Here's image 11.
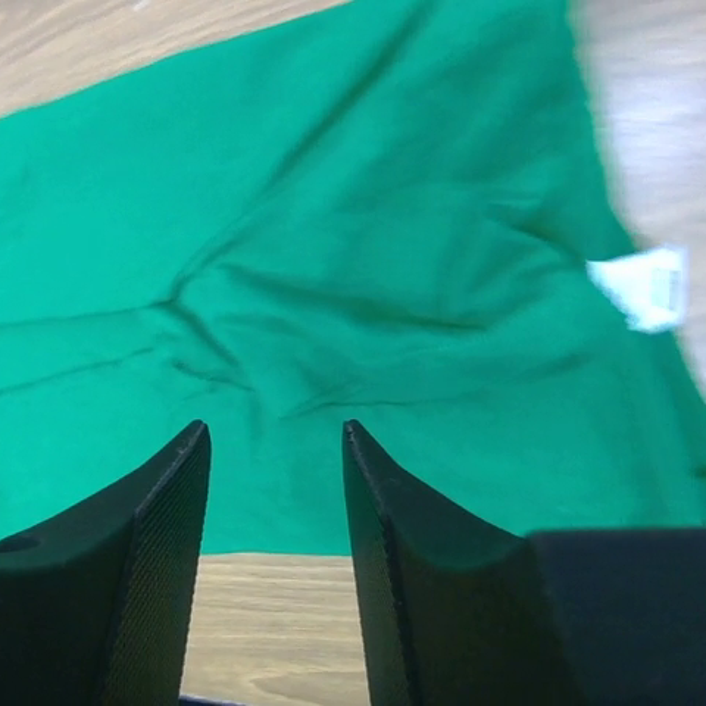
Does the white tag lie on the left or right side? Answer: right
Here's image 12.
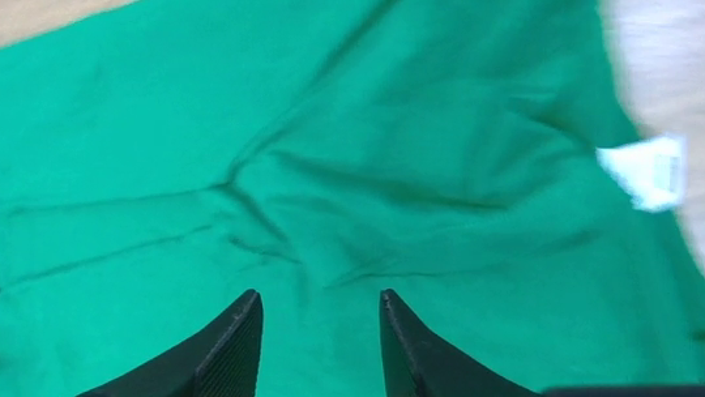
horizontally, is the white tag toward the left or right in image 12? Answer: right
